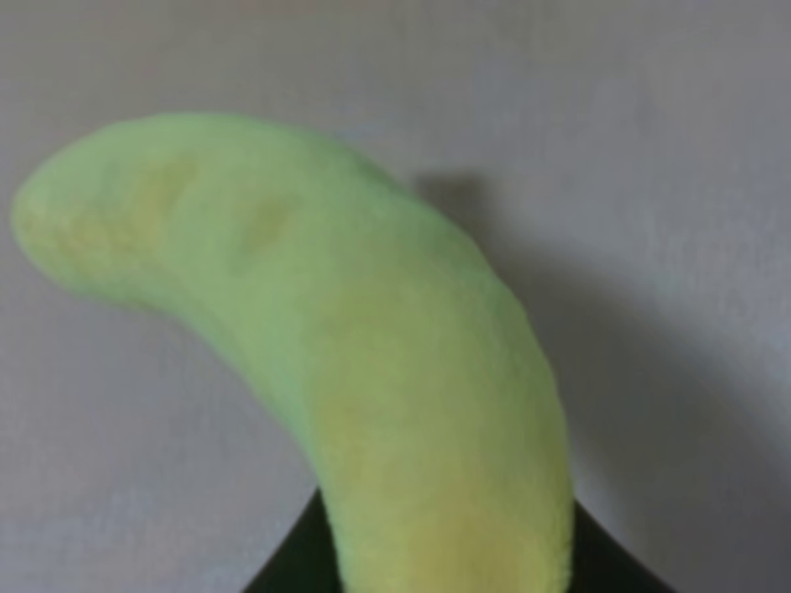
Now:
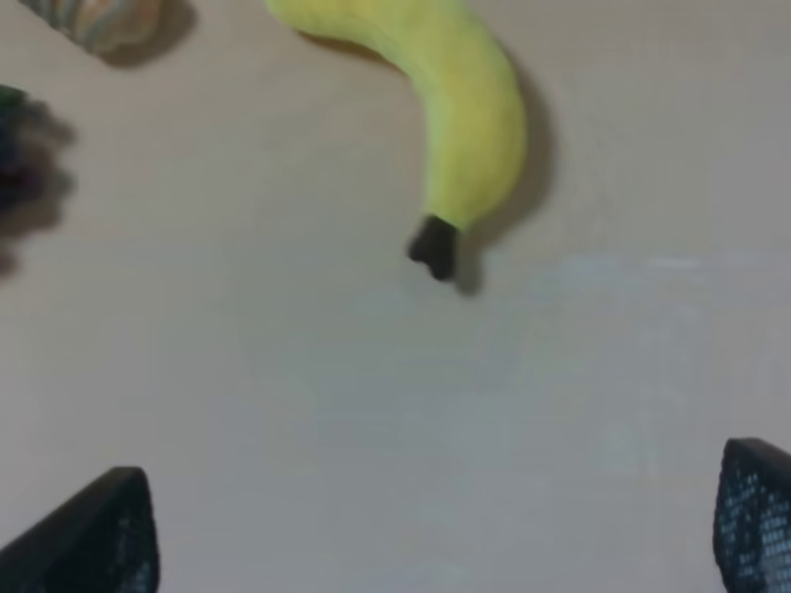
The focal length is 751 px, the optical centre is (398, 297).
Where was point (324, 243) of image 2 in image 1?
out of view
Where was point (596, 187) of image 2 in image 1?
out of view
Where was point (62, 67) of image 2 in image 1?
out of view
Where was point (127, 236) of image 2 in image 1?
out of view
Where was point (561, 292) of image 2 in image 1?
out of view
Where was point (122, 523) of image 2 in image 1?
on the gripper
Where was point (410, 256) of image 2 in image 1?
out of view
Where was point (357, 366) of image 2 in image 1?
out of view
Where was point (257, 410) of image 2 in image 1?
out of view
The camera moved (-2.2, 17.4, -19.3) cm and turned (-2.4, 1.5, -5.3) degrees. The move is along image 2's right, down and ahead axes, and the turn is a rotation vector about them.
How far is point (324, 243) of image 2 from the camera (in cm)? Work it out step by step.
Match in image 1: out of view, so can't triangulate
Depth by eye ≈ 39.8 cm
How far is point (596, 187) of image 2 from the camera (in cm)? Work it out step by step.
Match in image 1: out of view, so can't triangulate
Depth by eye ≈ 39.5 cm
